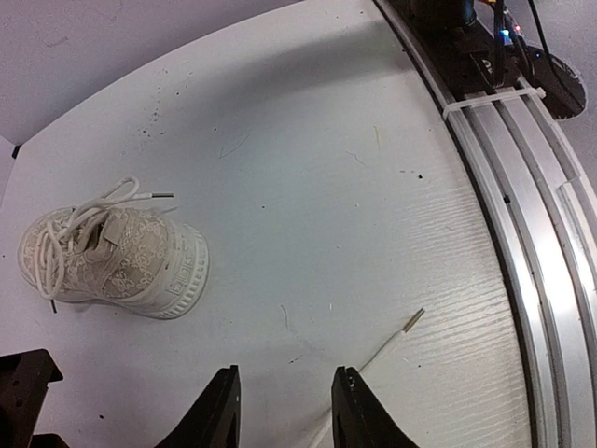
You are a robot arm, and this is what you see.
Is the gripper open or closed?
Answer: The gripper is open, with a gap between its two black fingers.
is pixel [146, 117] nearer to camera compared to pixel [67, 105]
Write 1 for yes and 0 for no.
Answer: 1
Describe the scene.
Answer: A small pale shoe with white laces lies on a scuffed white surface, and a thin white cord with a metallic-looking tip lies near the black gripper fingers. A silvery metal rail with a white cable tie around it runs down the right side. Dark equipment with cables and small lights is at the top right.
